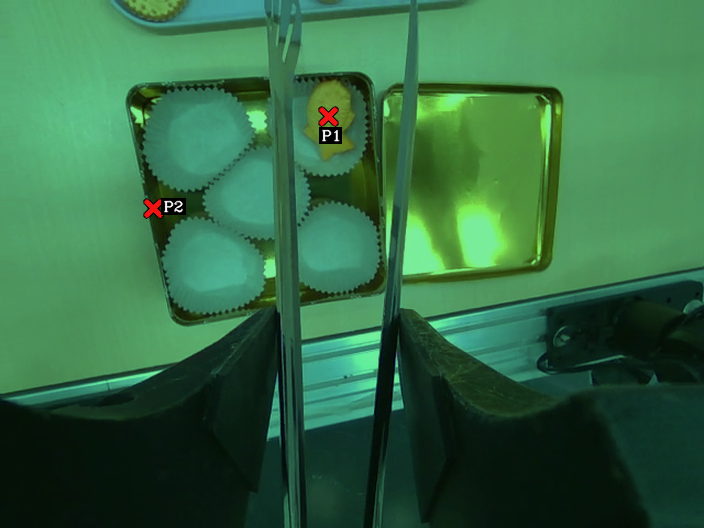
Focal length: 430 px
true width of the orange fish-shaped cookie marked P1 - 35mm
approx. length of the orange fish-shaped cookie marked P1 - 57mm
